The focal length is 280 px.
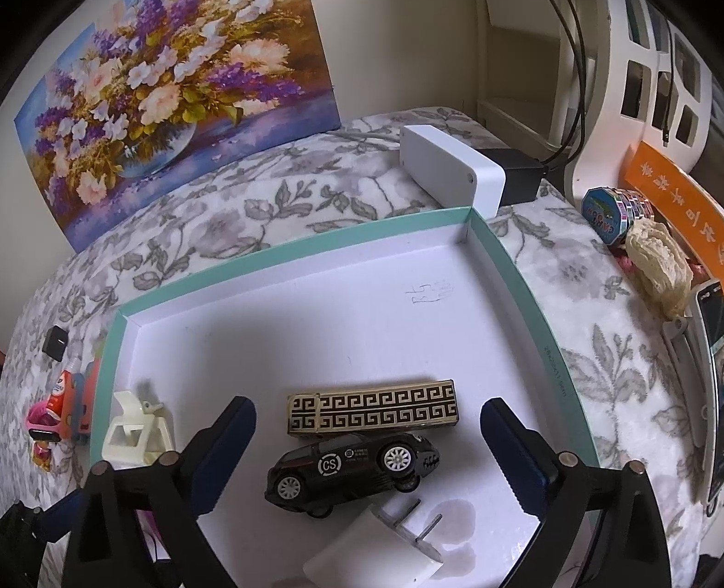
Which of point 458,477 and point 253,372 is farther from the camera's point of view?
point 253,372

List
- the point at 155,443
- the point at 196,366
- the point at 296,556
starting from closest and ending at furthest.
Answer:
the point at 296,556 → the point at 155,443 → the point at 196,366

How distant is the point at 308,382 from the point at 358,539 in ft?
0.290

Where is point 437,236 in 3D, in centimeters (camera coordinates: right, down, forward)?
(5.1, -4.0, 18.7)

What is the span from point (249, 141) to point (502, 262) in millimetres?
368

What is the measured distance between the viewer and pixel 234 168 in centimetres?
33.9

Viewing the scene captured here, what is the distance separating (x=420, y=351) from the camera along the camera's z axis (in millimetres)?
150

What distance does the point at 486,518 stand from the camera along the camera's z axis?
92 mm

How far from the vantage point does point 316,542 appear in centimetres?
9.6

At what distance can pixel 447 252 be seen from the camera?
0.619 ft

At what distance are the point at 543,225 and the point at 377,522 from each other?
0.237m

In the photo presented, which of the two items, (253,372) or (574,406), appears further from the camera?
(253,372)

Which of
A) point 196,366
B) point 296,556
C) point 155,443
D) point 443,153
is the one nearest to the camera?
point 296,556

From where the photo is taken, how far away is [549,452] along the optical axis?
6.2 centimetres

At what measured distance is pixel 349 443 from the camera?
0.103 meters

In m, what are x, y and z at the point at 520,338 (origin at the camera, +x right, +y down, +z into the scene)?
(0.088, 0.023, 0.139)

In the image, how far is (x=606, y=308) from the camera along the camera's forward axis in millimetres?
146

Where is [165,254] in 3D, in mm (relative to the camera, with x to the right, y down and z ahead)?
(-213, -48, 254)

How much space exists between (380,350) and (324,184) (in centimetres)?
18.5

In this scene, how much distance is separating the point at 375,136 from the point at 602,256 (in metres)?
0.288

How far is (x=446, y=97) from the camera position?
39.6 cm

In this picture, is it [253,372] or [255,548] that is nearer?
[255,548]

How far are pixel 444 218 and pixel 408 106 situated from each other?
0.355 meters
